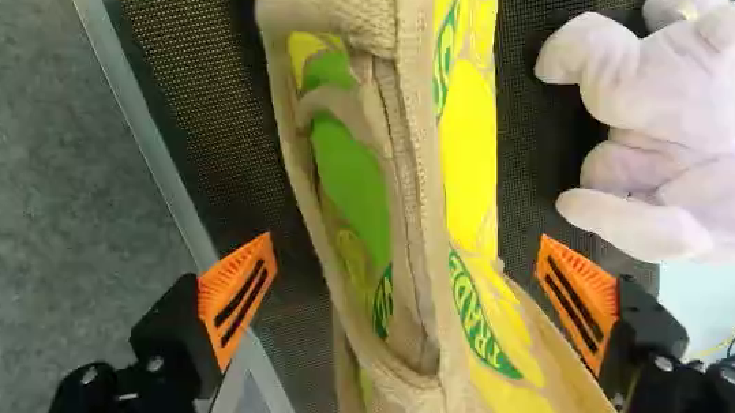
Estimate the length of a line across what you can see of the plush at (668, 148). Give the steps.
Real size ≈ 22.3 cm
Edges: (637, 37), (700, 260)
Size in the image = sqrt((700 - 637)^2 + (260 - 37)^2) = 232 px
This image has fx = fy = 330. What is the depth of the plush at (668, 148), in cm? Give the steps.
Depth = focal length * real size / size in the image = 330 * 22.3 / 232 = 31.7 cm
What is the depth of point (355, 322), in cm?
16.7
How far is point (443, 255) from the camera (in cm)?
11.8
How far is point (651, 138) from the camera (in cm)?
33.9
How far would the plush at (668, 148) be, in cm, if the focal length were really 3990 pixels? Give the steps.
Depth = focal length * real size / size in the image = 3990 * 22.3 / 232 = 383.5 cm
